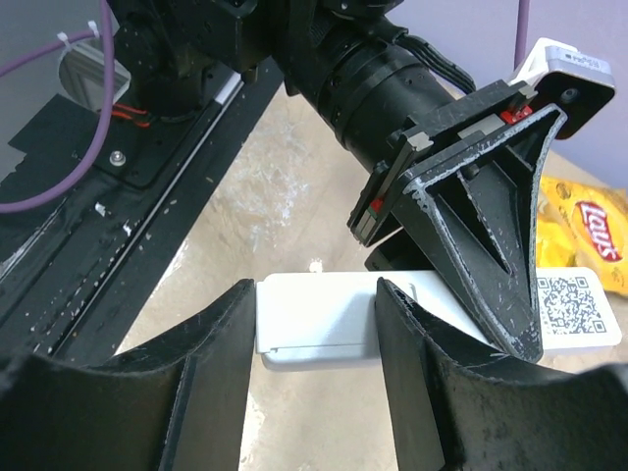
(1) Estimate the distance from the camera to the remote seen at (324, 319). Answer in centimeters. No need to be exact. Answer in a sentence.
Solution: It's about 14 cm away.
